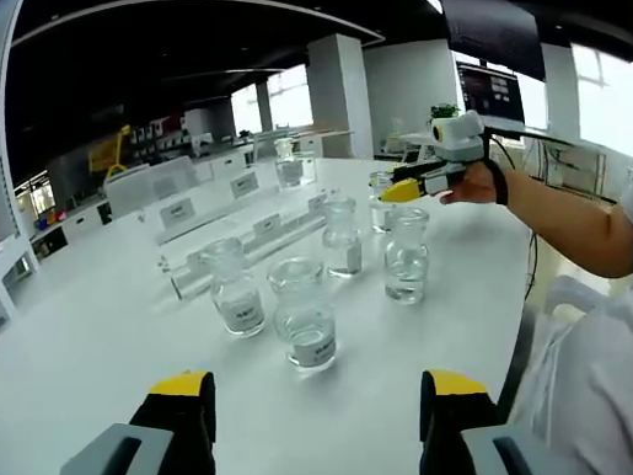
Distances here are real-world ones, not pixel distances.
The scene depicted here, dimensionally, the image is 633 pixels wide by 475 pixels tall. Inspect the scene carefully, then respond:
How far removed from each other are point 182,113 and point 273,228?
5.839 meters

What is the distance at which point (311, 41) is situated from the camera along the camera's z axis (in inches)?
149.13

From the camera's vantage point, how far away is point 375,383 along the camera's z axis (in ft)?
0.575

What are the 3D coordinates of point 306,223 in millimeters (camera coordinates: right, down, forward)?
(-17, -25, 456)

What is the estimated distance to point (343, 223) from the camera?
0.936ft

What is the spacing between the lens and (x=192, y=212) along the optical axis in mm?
348

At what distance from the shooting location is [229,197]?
1.275 feet

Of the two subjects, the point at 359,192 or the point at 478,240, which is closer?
the point at 478,240

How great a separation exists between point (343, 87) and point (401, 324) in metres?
4.264

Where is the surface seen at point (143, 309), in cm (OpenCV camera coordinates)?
(-24.2, 9.7, 29.4)

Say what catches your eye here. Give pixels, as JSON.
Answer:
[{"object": "white table", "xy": [100, 355]}]

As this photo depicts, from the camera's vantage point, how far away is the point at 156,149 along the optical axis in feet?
14.874

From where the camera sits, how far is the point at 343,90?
3.698 m

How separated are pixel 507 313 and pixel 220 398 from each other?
284 mm

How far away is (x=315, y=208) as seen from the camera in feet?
1.514

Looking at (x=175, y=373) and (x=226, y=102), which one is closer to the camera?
(x=175, y=373)

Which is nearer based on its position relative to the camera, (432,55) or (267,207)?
(267,207)

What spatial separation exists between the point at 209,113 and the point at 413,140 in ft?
15.911
